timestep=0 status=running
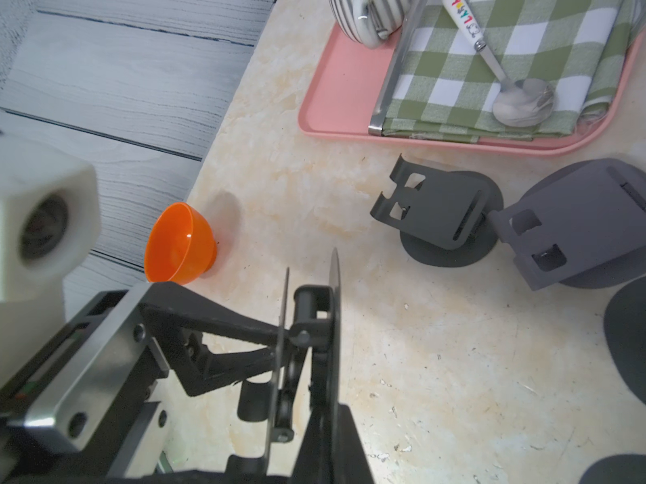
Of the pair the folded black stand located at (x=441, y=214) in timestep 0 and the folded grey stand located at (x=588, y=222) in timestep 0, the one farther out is the folded black stand.
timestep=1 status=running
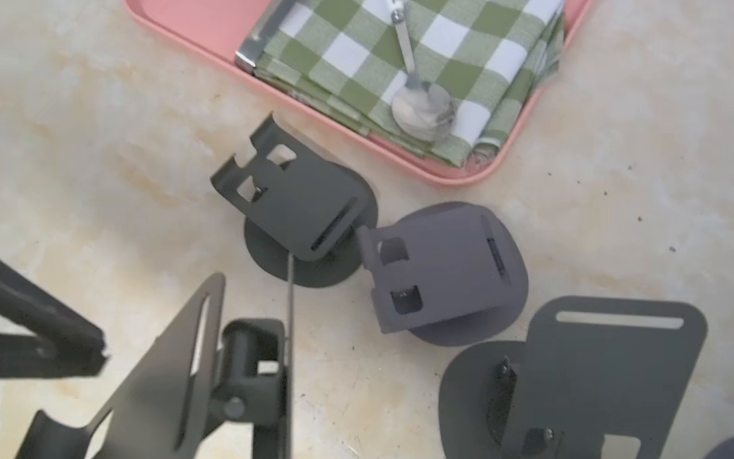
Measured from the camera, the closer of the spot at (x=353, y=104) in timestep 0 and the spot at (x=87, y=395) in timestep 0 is the spot at (x=87, y=395) in timestep 0.
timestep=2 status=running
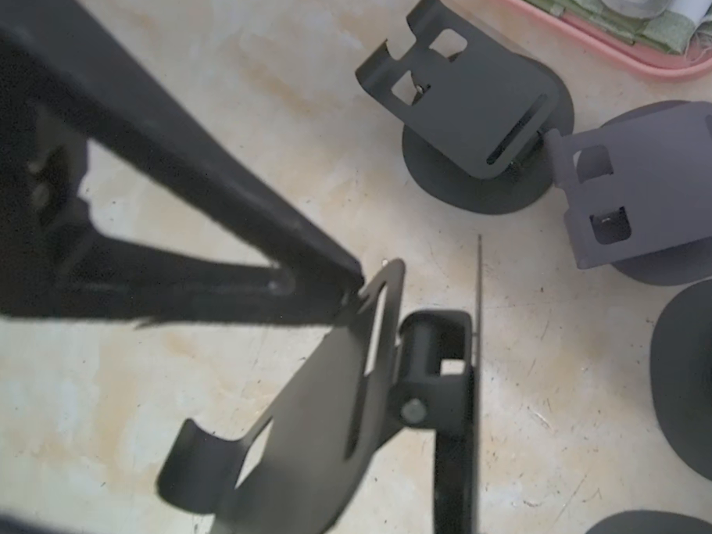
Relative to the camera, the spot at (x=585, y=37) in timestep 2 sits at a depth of 0.232 m.
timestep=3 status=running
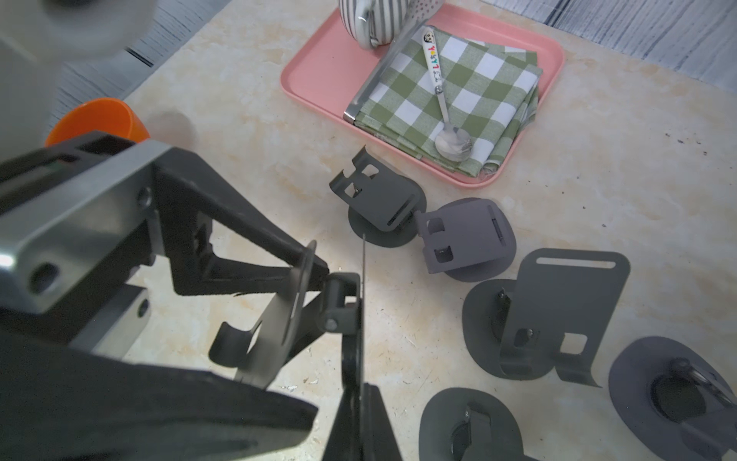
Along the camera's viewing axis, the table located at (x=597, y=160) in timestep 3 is 0.271 m out.
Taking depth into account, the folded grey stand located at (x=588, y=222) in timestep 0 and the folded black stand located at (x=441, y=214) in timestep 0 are 0.090 m apart.
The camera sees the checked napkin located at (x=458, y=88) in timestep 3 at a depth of 0.302 m.
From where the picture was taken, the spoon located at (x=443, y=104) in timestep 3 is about 0.293 m away.
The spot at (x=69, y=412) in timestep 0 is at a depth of 0.083 m.
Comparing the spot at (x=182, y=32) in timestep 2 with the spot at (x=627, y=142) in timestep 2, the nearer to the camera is the spot at (x=627, y=142) in timestep 2.
